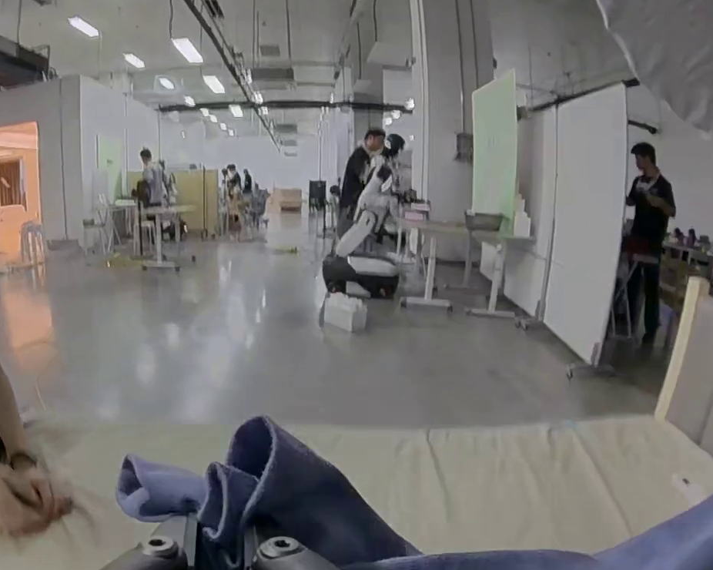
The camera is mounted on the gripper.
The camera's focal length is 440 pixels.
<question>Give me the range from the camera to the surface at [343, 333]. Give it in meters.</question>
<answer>Its depth is about 3.095 m.</answer>
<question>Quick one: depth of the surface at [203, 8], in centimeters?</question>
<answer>Estimated at 584.6 cm.</answer>
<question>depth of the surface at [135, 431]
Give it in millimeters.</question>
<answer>Approximately 808 mm.</answer>
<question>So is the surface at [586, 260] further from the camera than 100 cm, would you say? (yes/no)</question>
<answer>Yes.</answer>
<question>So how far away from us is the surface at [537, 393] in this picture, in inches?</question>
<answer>I'd say 92.7 in.</answer>
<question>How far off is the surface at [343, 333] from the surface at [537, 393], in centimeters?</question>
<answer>Estimated: 137.9 cm.</answer>
